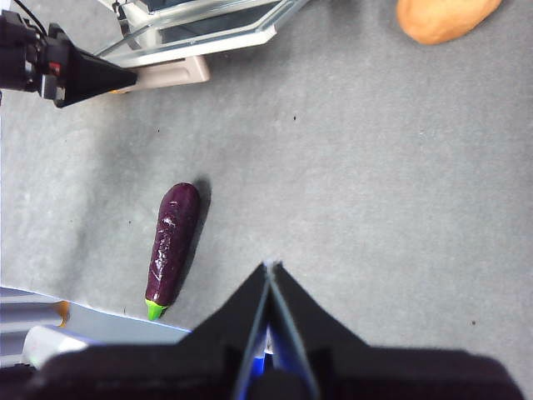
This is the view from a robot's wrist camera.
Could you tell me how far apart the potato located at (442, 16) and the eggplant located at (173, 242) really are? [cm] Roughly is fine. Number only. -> 35
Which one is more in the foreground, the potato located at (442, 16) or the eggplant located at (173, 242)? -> potato
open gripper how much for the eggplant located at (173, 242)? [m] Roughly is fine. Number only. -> 0.04
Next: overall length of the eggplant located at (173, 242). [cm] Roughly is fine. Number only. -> 17
